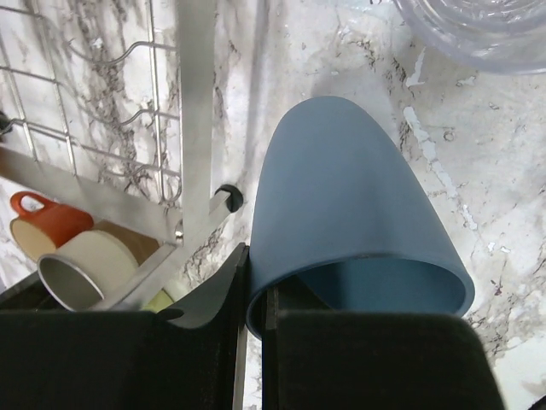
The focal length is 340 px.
How far off is the spot at <380, 113> from whoever took this picture? Answer: Approximately 20 centimetres
Estimate depth: the spot at <105, 158>. Answer: Approximately 31 centimetres
Please tell me the depth of the spot at <325, 90> as seen from the camera. Answer: Approximately 20 centimetres
Please verify whether the lens is less than 48 centimetres from the spot at <106, 119>. Answer: Yes
